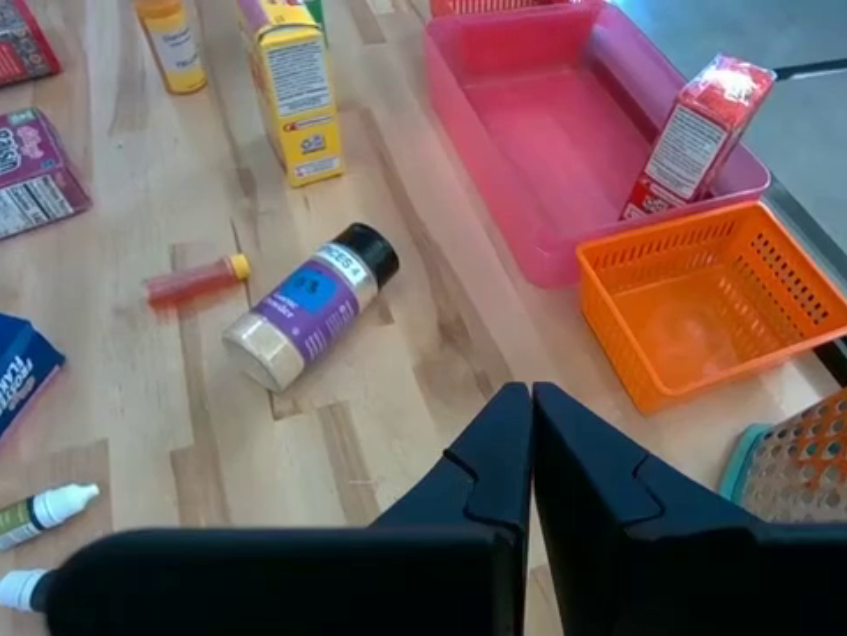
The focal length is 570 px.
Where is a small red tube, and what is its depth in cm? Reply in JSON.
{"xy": [170, 288], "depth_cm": 36.4}
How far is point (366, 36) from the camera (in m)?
0.566
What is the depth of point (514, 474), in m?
0.069
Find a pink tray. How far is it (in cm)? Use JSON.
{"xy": [554, 85], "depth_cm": 55.2}
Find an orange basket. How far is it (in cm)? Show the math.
Position in the image: (708, 297)
Edge pixels: (597, 336), (805, 253)
Apparent size = sqrt((805 - 597)^2 + (336 - 253)^2) = 224 px
Actual size: about 15.2 cm
Depth = focal length * actual size / apparent size = 570 * 15.2 / 224 = 38.7 cm
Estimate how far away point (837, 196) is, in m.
1.864
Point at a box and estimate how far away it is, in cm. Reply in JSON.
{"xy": [2, 182], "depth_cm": 36.4}
